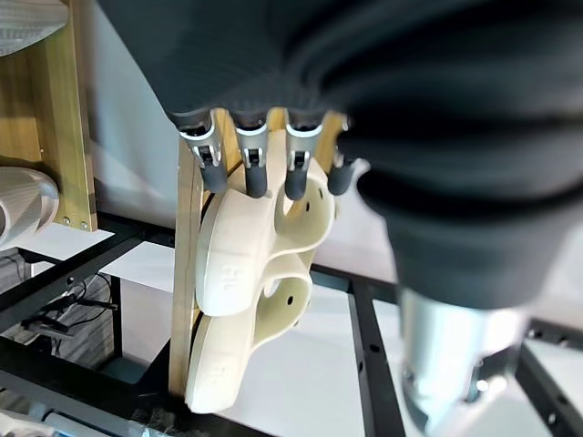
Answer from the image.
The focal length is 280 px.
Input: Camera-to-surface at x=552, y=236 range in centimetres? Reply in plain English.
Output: 7.8 centimeters, roughly.
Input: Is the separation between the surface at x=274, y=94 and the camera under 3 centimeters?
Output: no
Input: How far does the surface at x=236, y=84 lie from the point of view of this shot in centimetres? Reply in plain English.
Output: Looks like 7.6 centimeters.
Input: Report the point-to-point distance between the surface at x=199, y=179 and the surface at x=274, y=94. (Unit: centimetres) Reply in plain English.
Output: Just about 8.4 centimeters.
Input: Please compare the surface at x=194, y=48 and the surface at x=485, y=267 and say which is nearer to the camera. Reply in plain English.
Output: That's the surface at x=194, y=48.
